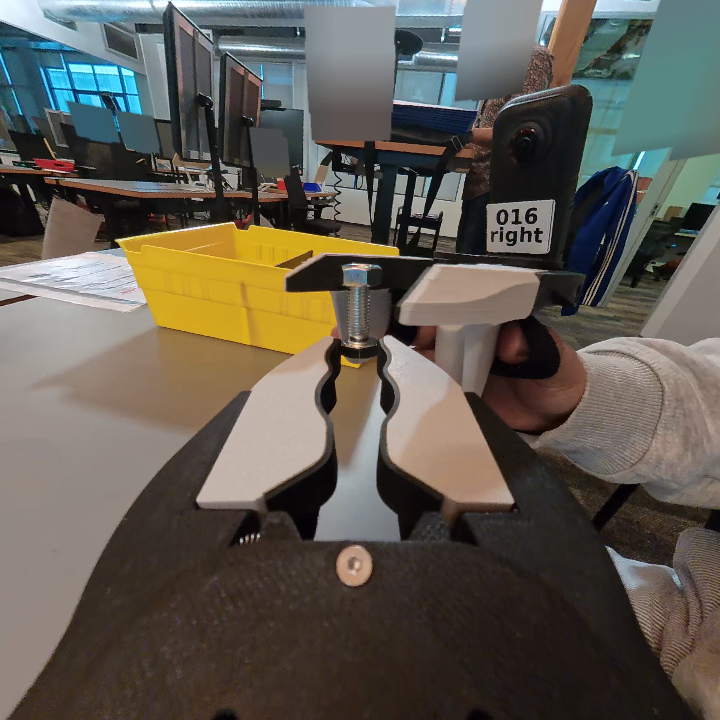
> Say how far the silver bolt seen at (359, 308) is from the yellow bin seen at (233, 300). Reply in plain English.
Looks like 24.2 cm.
> how far away is the printed sheet seen at (74, 272) from the camera in this shot
Reply in plain English.
About 51.1 cm from the camera.
> Depth reading at the grey table seen at (78, 409)? Reply in plain English.
Depth: 24.5 cm.
